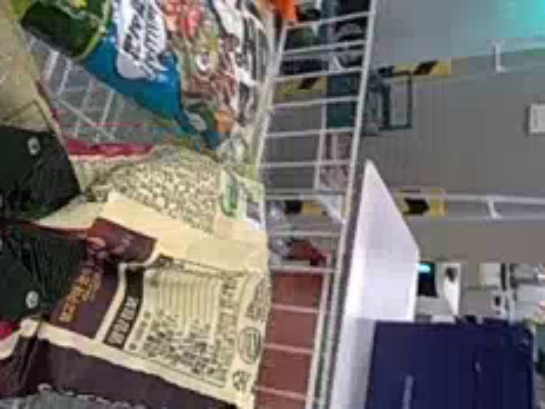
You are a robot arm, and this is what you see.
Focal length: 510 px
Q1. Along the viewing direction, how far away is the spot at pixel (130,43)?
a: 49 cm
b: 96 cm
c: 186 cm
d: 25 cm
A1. d: 25 cm

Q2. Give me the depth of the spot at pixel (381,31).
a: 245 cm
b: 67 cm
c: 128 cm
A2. a: 245 cm

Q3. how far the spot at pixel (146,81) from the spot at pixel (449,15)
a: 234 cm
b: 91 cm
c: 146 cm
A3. a: 234 cm

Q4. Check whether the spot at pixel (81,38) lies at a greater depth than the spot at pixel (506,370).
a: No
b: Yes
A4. a: No

